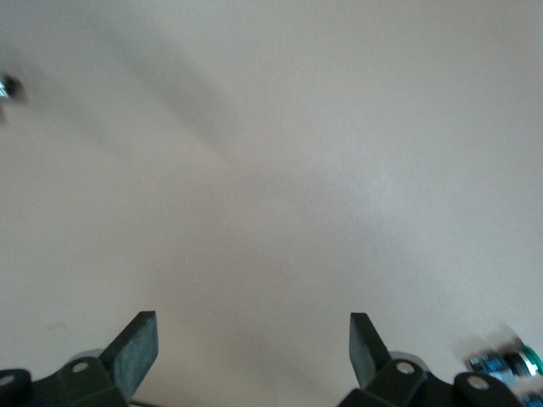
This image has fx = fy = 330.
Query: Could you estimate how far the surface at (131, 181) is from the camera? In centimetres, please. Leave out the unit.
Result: 32.0
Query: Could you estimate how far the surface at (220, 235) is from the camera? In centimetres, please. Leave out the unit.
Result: 34.9
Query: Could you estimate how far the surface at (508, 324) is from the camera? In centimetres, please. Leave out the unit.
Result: 43.1
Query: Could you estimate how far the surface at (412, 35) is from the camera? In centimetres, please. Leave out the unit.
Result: 28.9
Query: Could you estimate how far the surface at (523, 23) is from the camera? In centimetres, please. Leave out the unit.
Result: 29.2
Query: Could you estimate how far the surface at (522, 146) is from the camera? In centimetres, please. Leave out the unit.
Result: 33.7
